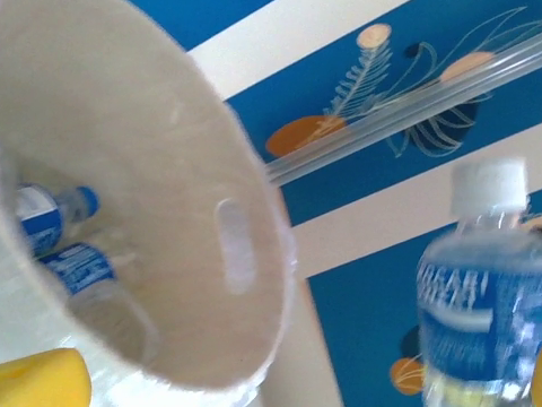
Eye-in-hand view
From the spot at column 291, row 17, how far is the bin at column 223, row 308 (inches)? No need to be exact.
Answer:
About 16 in apart.
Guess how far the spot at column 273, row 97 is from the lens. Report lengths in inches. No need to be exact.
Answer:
It's roughly 29 in from the lens.
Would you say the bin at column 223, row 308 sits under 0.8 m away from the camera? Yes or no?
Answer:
Yes.
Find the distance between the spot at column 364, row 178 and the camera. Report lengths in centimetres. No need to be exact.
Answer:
It's 88 cm away.
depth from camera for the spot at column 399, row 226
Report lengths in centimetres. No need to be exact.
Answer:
Roughly 83 cm from the viewpoint.
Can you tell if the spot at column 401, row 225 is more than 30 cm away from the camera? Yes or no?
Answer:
Yes.
